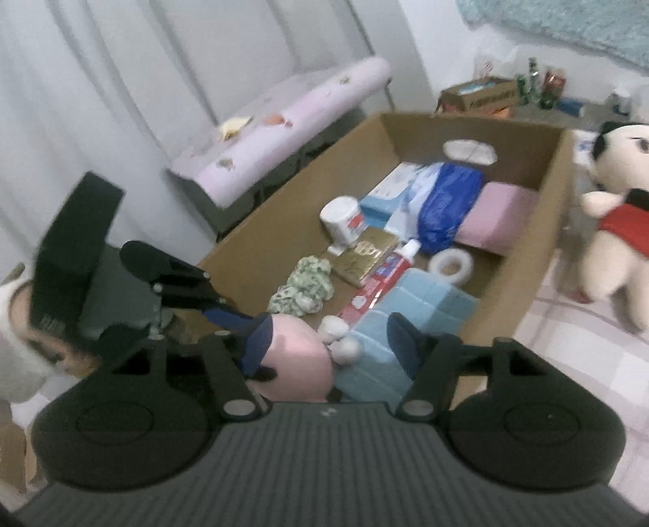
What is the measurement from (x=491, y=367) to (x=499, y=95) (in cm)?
149.1

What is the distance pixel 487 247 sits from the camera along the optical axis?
0.988 feet

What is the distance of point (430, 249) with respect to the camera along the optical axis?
0.34 metres

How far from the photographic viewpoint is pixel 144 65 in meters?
0.84

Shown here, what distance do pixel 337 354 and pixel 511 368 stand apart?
22.0 centimetres

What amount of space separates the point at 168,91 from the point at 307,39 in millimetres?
685

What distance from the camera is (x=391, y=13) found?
96.6 centimetres

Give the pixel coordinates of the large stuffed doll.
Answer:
[609,226]

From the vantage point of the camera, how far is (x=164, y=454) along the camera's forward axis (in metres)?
0.04

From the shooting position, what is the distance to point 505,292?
0.541 ft

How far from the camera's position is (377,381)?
25.4 centimetres

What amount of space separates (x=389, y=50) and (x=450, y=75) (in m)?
0.34

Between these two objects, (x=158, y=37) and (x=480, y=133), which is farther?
(x=158, y=37)

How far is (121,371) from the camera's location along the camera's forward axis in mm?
64

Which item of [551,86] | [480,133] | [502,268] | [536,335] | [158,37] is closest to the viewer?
[502,268]

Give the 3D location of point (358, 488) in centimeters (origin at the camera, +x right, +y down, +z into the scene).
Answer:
(0.4, 3.7, 3.7)

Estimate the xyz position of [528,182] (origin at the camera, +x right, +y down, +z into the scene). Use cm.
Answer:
(25.5, -9.7, 31.8)

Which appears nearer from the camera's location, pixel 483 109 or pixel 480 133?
pixel 480 133
